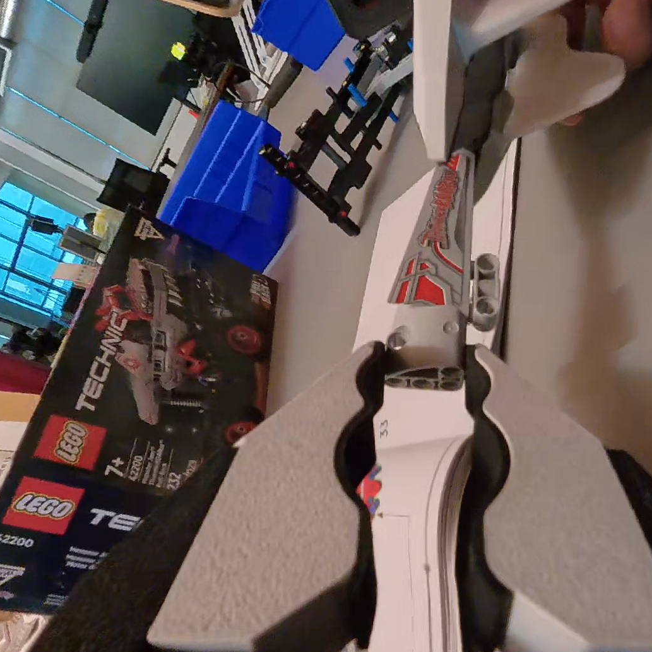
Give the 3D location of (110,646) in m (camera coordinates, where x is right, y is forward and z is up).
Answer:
(-0.026, 0.064, -0.040)

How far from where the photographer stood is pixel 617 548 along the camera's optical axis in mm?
65

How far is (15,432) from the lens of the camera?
0.464 metres

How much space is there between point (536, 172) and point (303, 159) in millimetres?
188

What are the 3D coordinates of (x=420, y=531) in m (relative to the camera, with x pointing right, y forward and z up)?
(0.034, 0.167, -0.073)

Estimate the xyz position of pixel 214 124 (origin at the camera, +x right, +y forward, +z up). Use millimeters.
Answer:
(-124, 710, 238)

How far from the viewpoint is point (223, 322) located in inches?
18.15

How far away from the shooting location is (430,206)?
16.4 cm

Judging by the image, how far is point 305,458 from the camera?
0.304 ft

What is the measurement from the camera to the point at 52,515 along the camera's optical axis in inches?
12.29

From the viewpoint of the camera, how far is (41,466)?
309 mm

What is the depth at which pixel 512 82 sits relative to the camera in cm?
19.8

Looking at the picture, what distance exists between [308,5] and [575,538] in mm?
852

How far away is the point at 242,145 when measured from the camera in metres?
0.723
